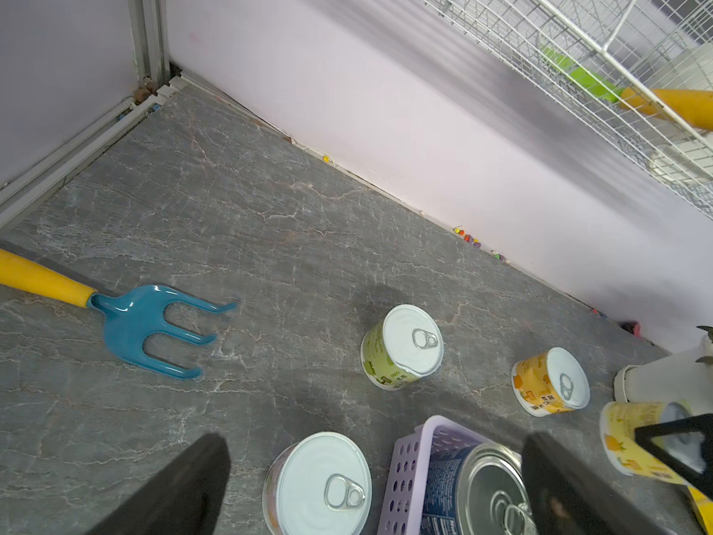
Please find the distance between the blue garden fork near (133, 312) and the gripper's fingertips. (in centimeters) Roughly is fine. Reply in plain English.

The gap between the jaw tips and the blue garden fork near (133, 312) is about 29 centimeters.

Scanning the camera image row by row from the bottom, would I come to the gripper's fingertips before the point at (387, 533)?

No.

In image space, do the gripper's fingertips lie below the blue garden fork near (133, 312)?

Yes.

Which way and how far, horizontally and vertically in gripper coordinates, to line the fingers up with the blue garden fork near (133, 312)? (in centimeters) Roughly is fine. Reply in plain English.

To line the gripper up with the blue garden fork near (133, 312) in its own frame, it should move 22 centimeters left and 7 centimeters down.

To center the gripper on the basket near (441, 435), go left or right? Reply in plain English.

For alignment with the basket near (441, 435), the direction of travel is right.

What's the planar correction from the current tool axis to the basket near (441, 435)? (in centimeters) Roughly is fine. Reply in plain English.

To center the basket near (441, 435) on the tool axis, the gripper moves 7 centimeters right and 17 centimeters down.

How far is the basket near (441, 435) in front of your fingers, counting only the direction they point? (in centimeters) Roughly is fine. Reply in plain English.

For the fingertips to be even with the basket near (441, 435), the arm must advance 13 centimeters.

